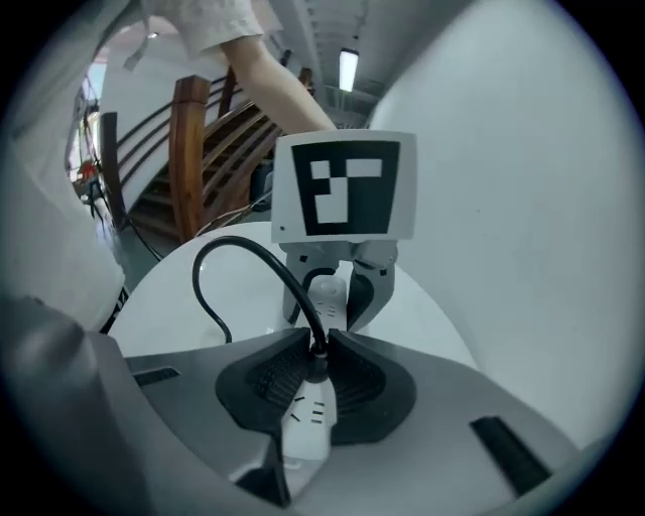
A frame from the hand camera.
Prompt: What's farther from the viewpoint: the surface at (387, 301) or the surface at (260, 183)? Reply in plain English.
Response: It would be the surface at (260, 183).

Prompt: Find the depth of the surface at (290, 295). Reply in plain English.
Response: Roughly 156 millimeters from the viewpoint.

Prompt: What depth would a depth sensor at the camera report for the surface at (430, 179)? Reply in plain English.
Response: The camera is 488 millimeters from the surface at (430, 179).

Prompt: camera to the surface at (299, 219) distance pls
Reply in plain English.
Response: About 88 millimeters.

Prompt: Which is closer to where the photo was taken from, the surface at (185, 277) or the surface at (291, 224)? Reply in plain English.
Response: It looks like the surface at (291, 224) is nearer.

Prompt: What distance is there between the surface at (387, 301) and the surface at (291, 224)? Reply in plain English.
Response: About 122 millimeters apart.

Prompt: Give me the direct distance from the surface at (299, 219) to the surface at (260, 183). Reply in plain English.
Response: approx 2139 millimeters

